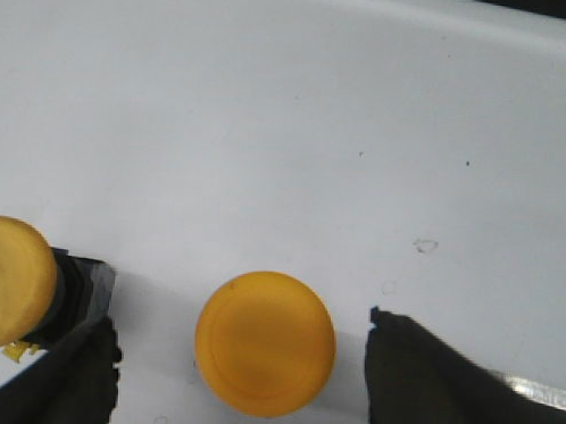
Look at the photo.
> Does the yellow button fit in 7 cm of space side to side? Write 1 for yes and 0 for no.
1
